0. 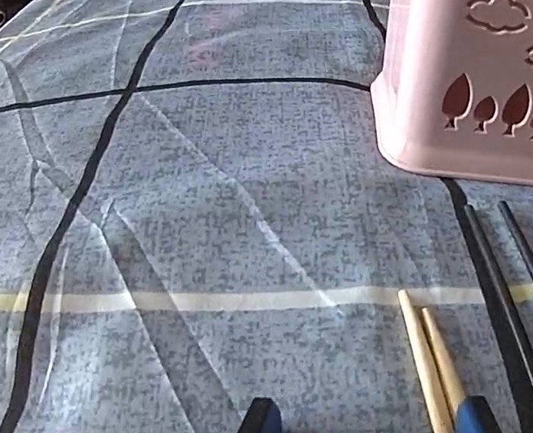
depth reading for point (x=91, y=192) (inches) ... 7.8
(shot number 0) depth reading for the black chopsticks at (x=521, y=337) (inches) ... 5.2
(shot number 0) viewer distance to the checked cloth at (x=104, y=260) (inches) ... 6.6
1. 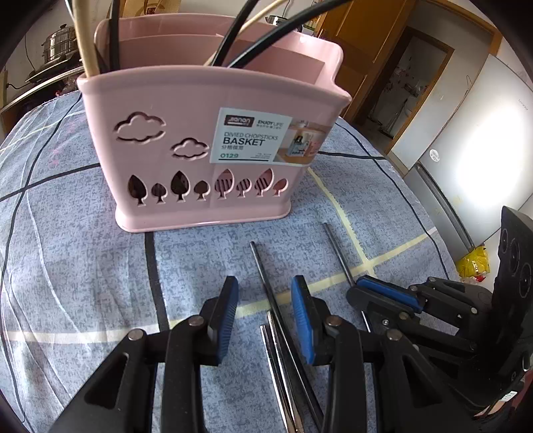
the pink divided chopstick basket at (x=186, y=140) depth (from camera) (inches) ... 3.5
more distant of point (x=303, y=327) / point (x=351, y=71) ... point (x=351, y=71)
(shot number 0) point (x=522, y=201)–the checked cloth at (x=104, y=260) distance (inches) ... 6.8
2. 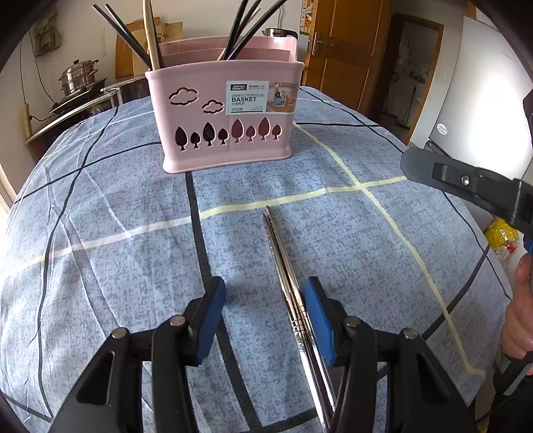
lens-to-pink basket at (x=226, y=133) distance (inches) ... 7.2
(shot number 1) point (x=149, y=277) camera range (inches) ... 4.4
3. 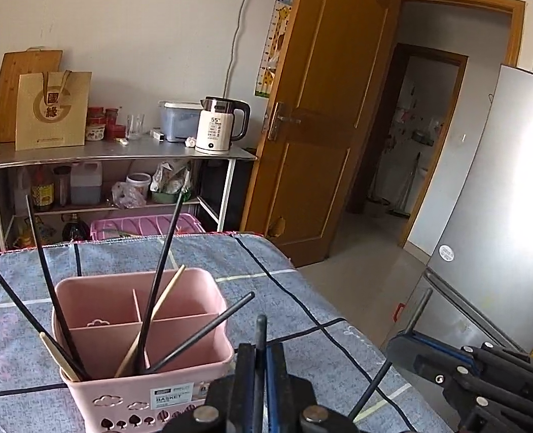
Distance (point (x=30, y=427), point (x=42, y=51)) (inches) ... 58.9
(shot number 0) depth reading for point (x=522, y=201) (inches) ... 7.3
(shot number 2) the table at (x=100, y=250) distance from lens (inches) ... 5.0
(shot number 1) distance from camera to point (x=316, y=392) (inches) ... 3.9
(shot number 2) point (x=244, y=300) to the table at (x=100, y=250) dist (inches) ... 4.8
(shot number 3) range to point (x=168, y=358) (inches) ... 7.7
